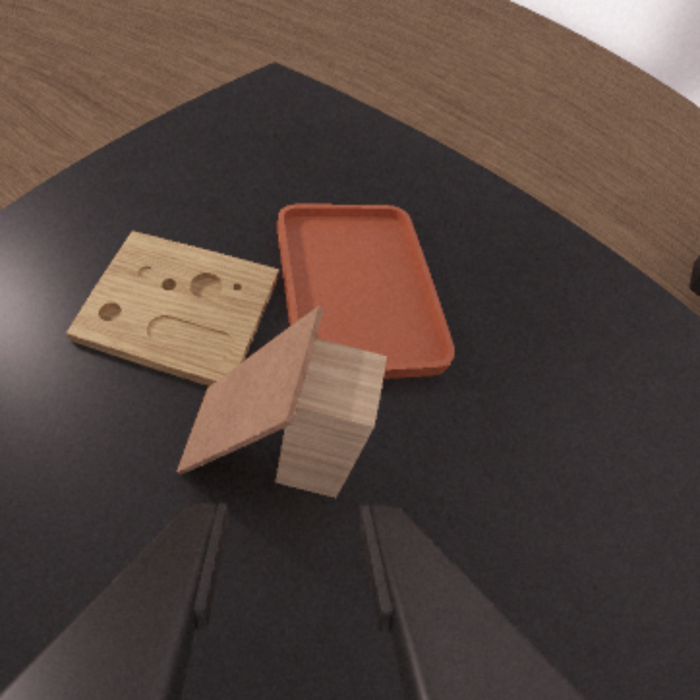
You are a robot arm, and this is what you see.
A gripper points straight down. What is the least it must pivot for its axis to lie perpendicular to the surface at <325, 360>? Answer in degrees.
0
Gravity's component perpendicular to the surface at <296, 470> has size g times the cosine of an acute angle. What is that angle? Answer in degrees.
90
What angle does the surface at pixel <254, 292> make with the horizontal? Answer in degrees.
1
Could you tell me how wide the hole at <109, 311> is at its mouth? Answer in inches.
1
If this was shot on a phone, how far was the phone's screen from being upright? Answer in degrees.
55
